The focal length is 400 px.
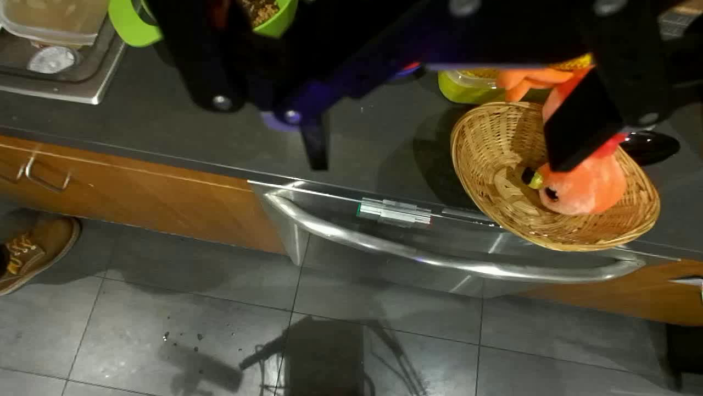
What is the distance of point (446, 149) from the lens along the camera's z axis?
54.0 centimetres

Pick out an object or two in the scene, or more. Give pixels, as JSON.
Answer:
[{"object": "wicker basket", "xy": [500, 143]}]

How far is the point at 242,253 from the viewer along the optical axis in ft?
4.22

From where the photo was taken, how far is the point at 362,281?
1282 millimetres

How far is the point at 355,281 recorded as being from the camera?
4.194 ft

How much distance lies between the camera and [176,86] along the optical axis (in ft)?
1.80
